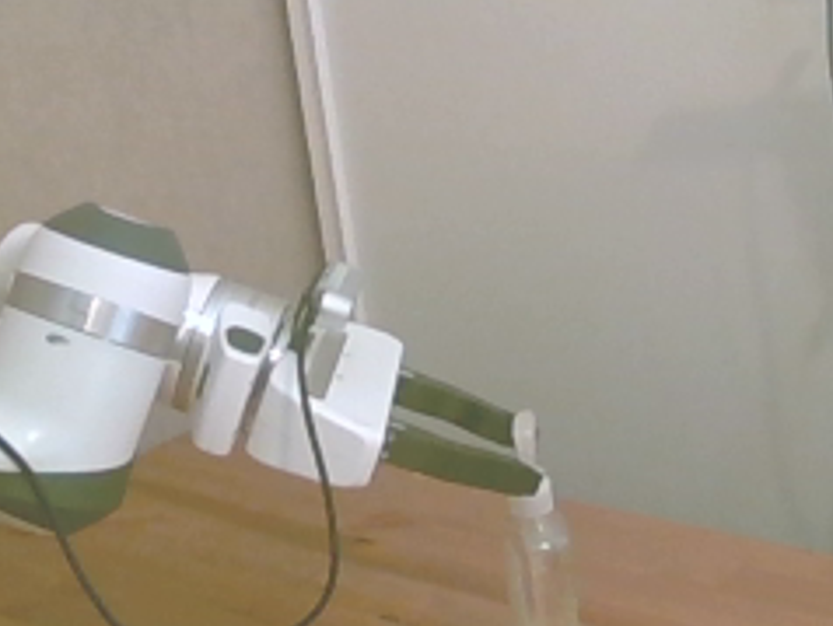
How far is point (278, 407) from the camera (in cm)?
77.6
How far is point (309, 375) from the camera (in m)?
0.838
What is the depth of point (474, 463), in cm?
82.8
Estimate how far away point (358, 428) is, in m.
0.776
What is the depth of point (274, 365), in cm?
80.0
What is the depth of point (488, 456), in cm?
82.8
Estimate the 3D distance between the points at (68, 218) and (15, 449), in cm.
12.7
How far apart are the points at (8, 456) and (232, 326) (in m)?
0.158
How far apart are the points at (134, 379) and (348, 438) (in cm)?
12.1
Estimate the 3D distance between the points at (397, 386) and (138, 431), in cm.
19.9
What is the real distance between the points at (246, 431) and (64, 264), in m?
0.142
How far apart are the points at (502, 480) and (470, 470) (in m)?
0.021
